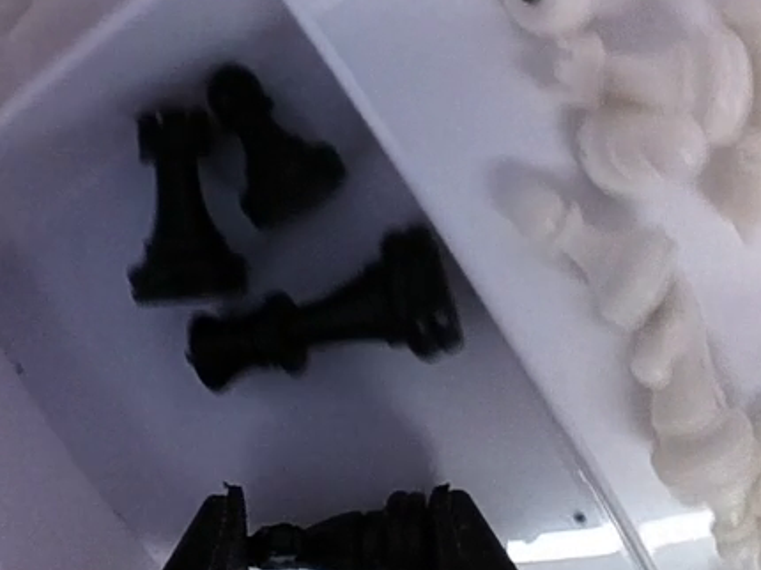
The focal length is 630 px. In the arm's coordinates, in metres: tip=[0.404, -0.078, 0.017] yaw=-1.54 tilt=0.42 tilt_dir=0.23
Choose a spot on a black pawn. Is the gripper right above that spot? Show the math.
Black pawn: at (296, 174)
Where the gripper would land: (335, 521)
Gap right in the picture: about -0.004 m
Gap up in the picture: about 0.056 m
Picture right, in the arm's axes = (cos(yaw), sin(yaw)) = (cos(-1.54), sin(-1.54)) = (0.031, -1.000)
Picture up, in the arm's axes = (-sin(yaw), cos(yaw)) = (1.000, 0.031)
Move = gap right * picture right + gap up * picture up = -0.004 * (0.031, -1.000) + 0.056 * (1.000, 0.031) = (0.056, 0.006) m
Target = tip + move = (0.404, -0.078) + (0.056, 0.006) = (0.460, -0.072) m
Distance to move = sqrt(0.056^2 + 0.006^2) = 0.056 m
Lined up (within 0.02 m)? 0.056 >= 0.02, so no
